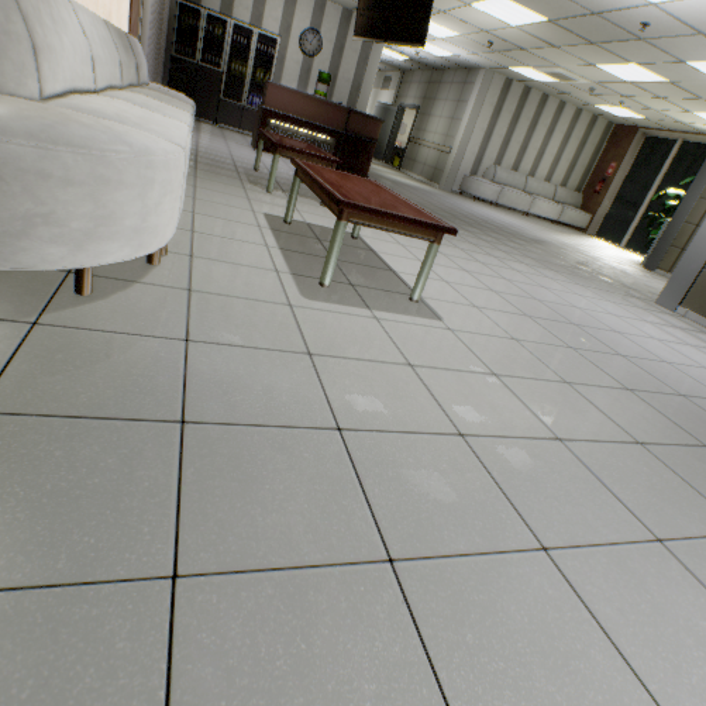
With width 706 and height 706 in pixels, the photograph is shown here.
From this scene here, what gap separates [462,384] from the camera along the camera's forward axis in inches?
83.7

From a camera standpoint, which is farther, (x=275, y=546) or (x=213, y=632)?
(x=275, y=546)

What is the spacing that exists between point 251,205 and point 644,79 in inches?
348

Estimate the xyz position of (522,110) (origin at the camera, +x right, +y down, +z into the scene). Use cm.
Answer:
(490, -706, 1282)

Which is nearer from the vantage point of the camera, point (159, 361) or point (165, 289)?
point (159, 361)

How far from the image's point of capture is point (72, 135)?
1498mm

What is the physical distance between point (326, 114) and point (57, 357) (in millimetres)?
8277

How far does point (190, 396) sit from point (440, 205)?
8.78 meters

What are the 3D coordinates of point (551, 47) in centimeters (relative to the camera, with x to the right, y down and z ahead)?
(381, -588, 843)

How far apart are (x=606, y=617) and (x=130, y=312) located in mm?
1875

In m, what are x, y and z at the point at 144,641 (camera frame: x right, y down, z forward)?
(-0.37, 0.51, 0.83)

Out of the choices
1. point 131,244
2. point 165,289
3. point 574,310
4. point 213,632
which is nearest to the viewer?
point 213,632

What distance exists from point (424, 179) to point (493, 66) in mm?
3710

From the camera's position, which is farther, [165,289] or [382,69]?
[382,69]

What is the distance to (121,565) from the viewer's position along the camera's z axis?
93 centimetres

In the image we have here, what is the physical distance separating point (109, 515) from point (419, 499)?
2.68 ft

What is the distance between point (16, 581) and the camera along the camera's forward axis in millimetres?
850

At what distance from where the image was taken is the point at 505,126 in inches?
508

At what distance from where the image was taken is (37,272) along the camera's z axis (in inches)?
74.1

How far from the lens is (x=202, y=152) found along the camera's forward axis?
243 inches

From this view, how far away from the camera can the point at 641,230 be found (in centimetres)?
1295

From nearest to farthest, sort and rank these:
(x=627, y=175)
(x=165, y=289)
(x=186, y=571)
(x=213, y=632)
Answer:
1. (x=213, y=632)
2. (x=186, y=571)
3. (x=165, y=289)
4. (x=627, y=175)

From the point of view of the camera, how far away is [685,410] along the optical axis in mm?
2676
